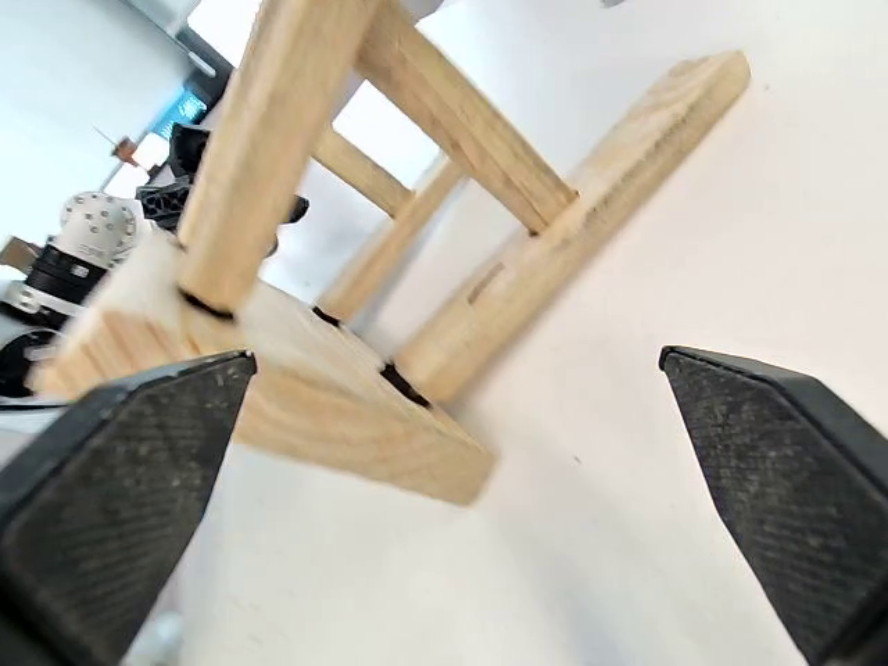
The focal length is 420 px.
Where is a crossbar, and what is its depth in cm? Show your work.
Position in the image: (466, 125)
Edge pixels: (438, 142), (486, 97)
Size in the image = √((486 − 438)² + (142 − 97)²) = 66 px
Physical size ≈ 2.7 cm
Distance = focal length × physical size / size in the image = 420 × 2.7 / 66 = 17.2 cm
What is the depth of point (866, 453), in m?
0.05
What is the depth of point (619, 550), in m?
0.14
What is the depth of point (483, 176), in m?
0.19
